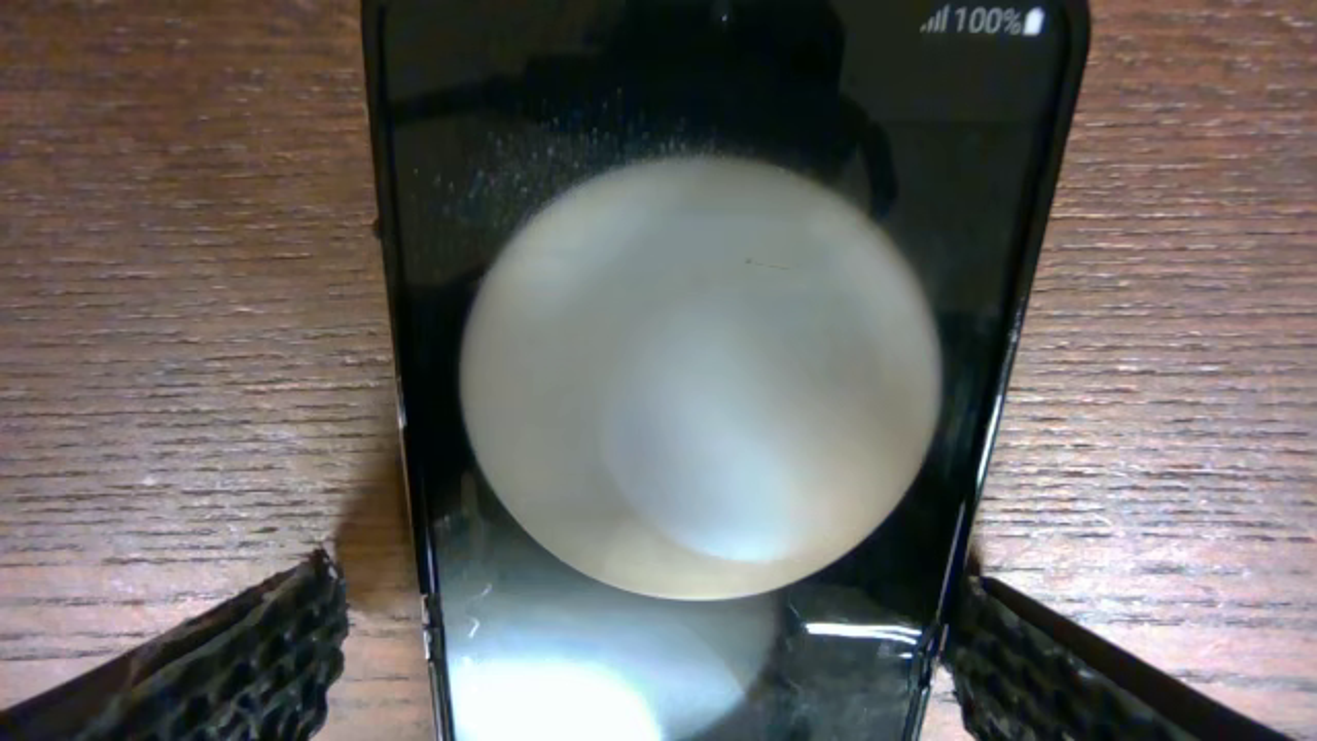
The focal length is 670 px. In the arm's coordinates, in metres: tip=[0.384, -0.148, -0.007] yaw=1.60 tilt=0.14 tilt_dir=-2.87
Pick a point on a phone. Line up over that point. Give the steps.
Phone: at (902, 99)
Going straight down, the gripper lands at: (653, 608)
Gap right in the picture ≈ 0.026 m
Gap up in the picture ≈ 0.067 m
Picture right, in the arm's axes = (cos(yaw), sin(yaw)) = (cos(1.60), sin(1.60)) = (-0.029, 1.000)
Picture up, in the arm's axes = (-sin(yaw), cos(yaw)) = (-1.000, -0.029)
Move = gap right × picture right + gap up × picture up = 0.026 × (-0.029, 1.000) + 0.067 × (-1.000, -0.029) = (-0.068, 0.024) m
New position = tip + move = (0.384, -0.148) + (-0.068, 0.024) = (0.316, -0.124) m
Length of the move = √((-0.068)² + 0.024²) = 0.072 m
Lined up before the move (within 0.02 m)? 0.072 ≥ 0.02, so no
